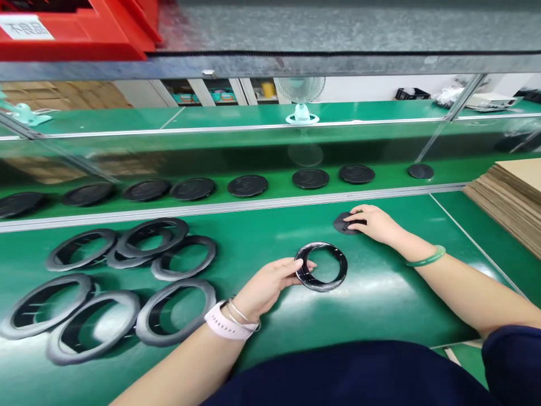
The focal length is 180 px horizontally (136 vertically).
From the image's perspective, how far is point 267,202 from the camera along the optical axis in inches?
18.82

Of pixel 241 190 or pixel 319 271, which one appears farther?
pixel 241 190

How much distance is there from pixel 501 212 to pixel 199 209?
75.7 cm

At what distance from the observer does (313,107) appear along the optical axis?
1822mm

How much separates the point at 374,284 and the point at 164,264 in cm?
45.1

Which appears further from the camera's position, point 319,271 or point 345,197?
point 345,197

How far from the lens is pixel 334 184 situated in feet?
1.69

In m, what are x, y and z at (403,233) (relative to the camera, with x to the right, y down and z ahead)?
(0.262, 0.081, 0.296)

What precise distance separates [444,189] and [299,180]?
0.47 m

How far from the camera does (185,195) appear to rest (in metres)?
0.60

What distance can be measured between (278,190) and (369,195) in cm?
27.5

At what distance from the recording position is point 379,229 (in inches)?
12.46

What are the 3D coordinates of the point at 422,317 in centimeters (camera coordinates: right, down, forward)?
(26.0, 26.7, 24.6)

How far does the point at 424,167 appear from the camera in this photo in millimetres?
483

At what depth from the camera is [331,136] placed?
3.247 ft

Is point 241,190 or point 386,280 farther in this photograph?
point 241,190

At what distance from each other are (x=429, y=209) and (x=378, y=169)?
0.765ft

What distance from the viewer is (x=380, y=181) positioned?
0.50 meters

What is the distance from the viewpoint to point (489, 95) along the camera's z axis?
2.243ft

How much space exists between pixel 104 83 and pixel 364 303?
2.26 metres

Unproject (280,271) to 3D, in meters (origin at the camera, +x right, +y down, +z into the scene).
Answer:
(0.019, 0.153, 0.306)
